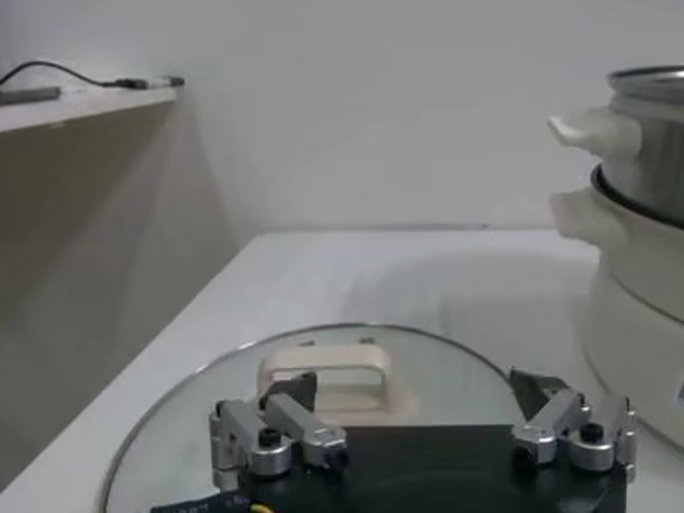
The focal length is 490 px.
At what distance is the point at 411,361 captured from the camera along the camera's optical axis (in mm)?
396

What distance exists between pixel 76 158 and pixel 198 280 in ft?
0.80

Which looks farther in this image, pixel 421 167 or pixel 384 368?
pixel 421 167

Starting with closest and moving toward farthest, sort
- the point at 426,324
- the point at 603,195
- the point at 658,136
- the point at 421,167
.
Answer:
the point at 658,136 < the point at 603,195 < the point at 426,324 < the point at 421,167

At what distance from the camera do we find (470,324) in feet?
1.48

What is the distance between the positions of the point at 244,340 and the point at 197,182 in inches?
13.65

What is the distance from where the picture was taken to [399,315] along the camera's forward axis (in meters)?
0.48

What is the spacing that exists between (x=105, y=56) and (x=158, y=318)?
396 mm

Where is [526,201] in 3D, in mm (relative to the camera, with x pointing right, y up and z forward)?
(255, 75, 648)

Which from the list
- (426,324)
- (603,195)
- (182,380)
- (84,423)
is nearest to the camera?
(603,195)

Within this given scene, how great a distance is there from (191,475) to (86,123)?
1.911ft

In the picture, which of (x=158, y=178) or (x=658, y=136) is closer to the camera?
(x=658, y=136)

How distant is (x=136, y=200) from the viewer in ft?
2.48

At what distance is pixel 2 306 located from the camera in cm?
87.5

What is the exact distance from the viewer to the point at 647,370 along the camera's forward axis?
0.29 metres

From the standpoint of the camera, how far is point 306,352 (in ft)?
1.01

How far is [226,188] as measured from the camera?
0.72m

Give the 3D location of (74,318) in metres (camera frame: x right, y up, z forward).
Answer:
(-0.447, -0.105, 0.859)

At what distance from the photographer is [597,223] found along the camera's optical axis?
30.1 centimetres

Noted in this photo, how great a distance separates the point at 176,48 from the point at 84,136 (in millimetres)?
192

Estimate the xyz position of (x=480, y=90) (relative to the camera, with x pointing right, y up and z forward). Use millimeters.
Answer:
(178, 211, 607)

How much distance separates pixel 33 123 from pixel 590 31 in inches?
23.79

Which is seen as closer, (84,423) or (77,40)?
(84,423)
